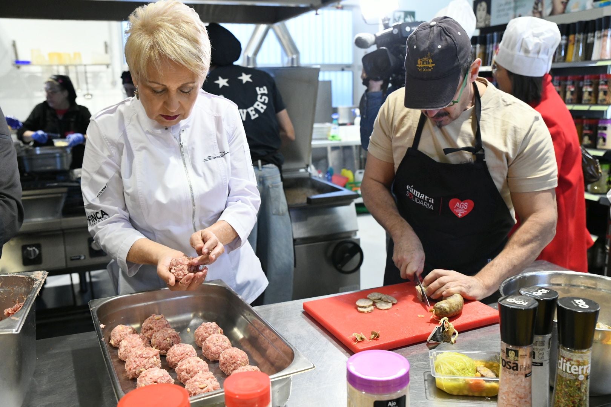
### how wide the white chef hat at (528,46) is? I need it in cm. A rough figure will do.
24

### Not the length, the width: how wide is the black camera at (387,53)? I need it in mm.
247

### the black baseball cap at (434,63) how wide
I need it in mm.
151

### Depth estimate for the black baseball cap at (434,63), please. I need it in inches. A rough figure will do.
79

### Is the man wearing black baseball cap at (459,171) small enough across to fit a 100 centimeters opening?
yes

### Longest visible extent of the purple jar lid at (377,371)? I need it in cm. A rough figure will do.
11

